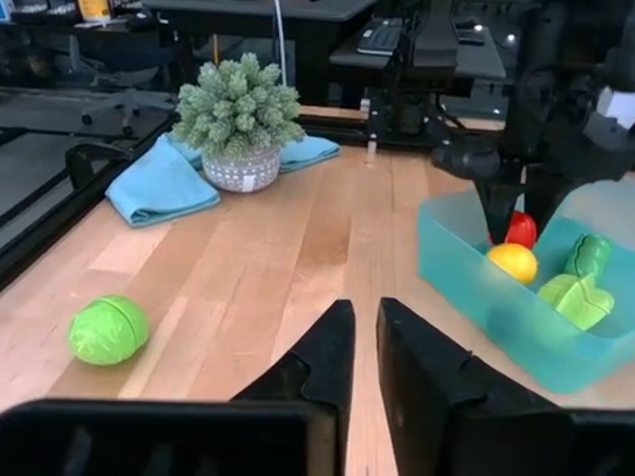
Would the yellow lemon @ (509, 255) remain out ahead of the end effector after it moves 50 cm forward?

No.

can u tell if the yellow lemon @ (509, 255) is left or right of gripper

Right, that's it.

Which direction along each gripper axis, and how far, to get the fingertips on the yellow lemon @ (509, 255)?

It's 15.2 cm to the right, 8.2 cm down and 24.9 cm forward.

